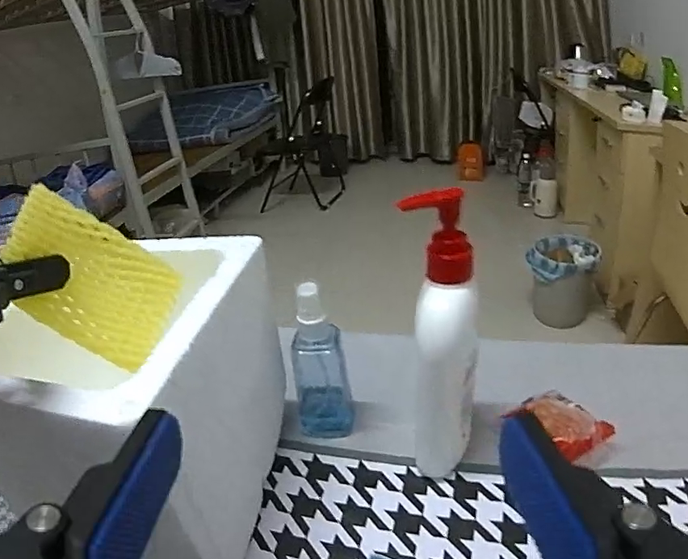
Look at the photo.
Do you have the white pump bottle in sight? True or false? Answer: true
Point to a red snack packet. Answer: 569,422
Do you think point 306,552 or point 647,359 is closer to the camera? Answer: point 306,552
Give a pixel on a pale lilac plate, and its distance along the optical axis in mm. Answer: not in this picture
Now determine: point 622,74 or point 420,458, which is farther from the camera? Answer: point 622,74
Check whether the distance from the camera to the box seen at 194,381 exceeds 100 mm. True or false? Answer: true
